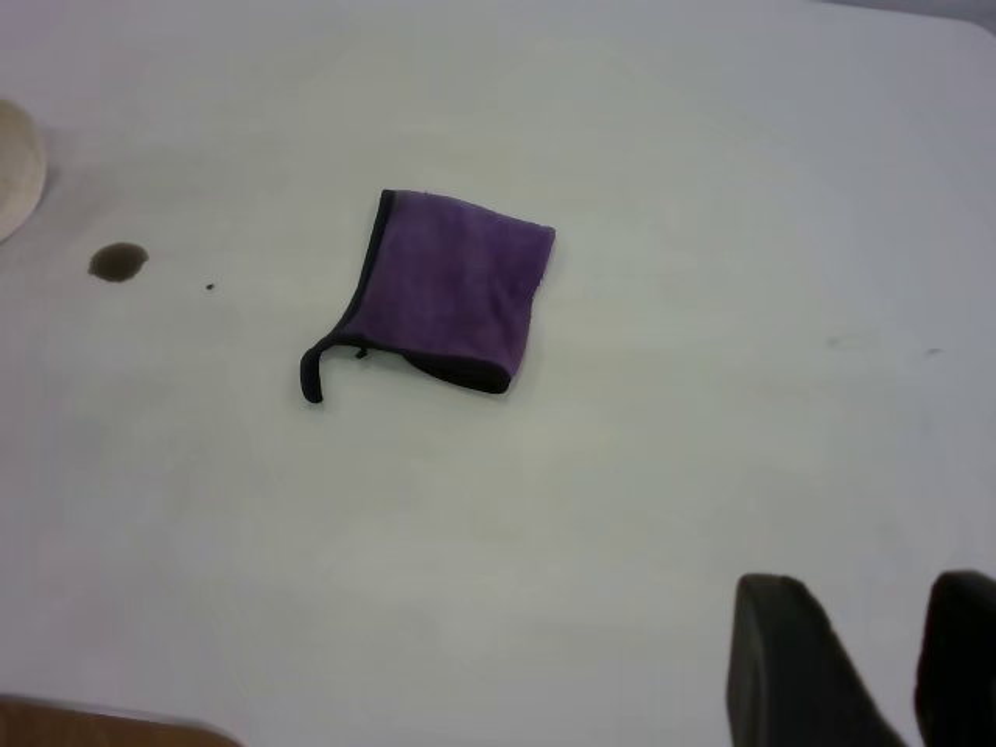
Query: Estimate the camera's range to the purple rag. Answer in a sentence.
Result: The range from the camera to the purple rag is 22.6 inches.
Query: Tell me how wide the stain @ [115, 263] is. Answer in a sentence.
Result: A gripper closing on the stain @ [115, 263] needs an opening of about 1.3 inches.
